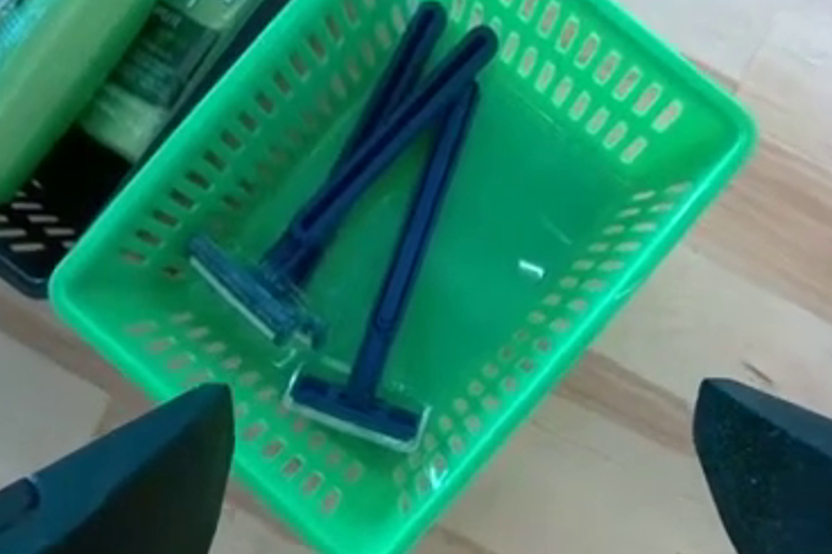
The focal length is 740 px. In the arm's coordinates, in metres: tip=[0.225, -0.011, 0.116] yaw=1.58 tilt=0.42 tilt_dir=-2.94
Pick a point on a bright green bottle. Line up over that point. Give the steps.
Bright green bottle: pixel (46, 62)
Spot straight below the gripper: (486, 389)
Offset right in the picture ≈ -0.121 m
Offset up in the picture ≈ 0.089 m
Picture right, in the arm's axes = (cos(yaw), sin(yaw)) = (cos(1.58), sin(1.58)) = (-0.009, 1.000)
Picture up, in the arm's axes = (-sin(yaw), cos(yaw)) = (-1.000, -0.009)
Move = offset right × picture right + offset up × picture up = -0.121 × (-0.009, 1.000) + 0.089 × (-1.000, -0.009) = (-0.088, -0.122) m
Goal = tip + move = (0.225, -0.011) + (-0.088, -0.122) = (0.137, -0.133) m
Length of the move = √((-0.088)² + (-0.122)²) = 0.150 m
Already lined up (within 0.02 m)? 0.150 ≥ 0.02, so no
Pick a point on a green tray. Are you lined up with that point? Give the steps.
Green tray: pixel (609, 143)
Spot straight below the gripper: (486, 389)
Offset right in the picture ≈ 0.040 m
Offset up in the picture ≈ 0.077 m
Picture right, in the arm's axes = (cos(yaw), sin(yaw)) = (cos(1.58), sin(1.58)) = (-0.009, 1.000)
Picture up, in the arm's axes = (-sin(yaw), cos(yaw)) = (-1.000, -0.009)
Move = offset right × picture right + offset up × picture up = 0.040 × (-0.009, 1.000) + 0.077 × (-1.000, -0.009) = (-0.077, 0.039) m
Goal = tip + move = (0.225, -0.011) + (-0.077, 0.039) = (0.148, 0.028) m
Length of the move = √((-0.077)² + 0.039²) = 0.086 m
Lined up (within 0.02 m)? 0.086 ≥ 0.02, so no
